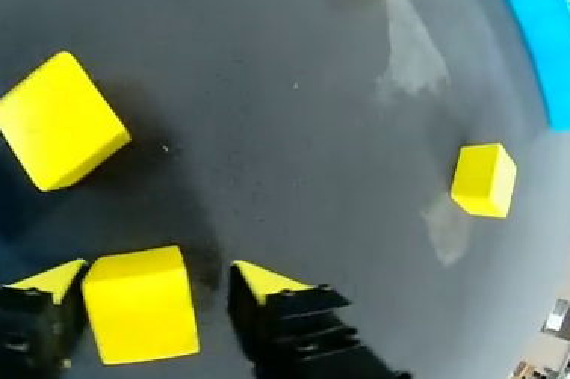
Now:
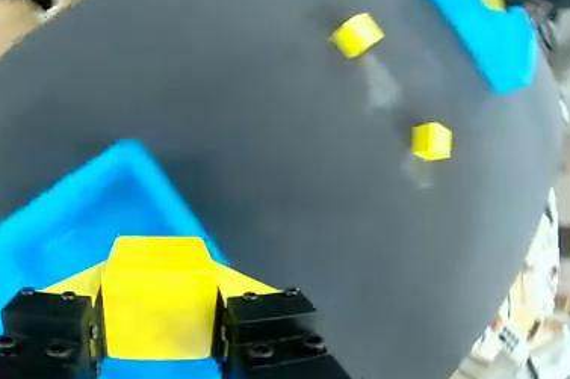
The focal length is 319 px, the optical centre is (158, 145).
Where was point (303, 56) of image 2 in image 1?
out of view
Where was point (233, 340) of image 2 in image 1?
on the gripper
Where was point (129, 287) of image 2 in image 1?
moved
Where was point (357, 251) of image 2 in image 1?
hidden
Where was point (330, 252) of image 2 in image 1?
[226, 365]
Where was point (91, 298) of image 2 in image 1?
on the gripper
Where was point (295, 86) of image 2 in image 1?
out of view
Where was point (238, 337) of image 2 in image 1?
on the gripper
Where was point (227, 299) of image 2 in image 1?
on the gripper
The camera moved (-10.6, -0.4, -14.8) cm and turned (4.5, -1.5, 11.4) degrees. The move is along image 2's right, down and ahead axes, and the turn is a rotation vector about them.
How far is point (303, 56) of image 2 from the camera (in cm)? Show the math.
In image 1: out of view, so can't triangulate
Depth ~ 27.7 cm
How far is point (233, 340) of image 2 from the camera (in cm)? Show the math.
In image 1: it moves with the camera, so can't triangulate
Depth ~ 7.6 cm
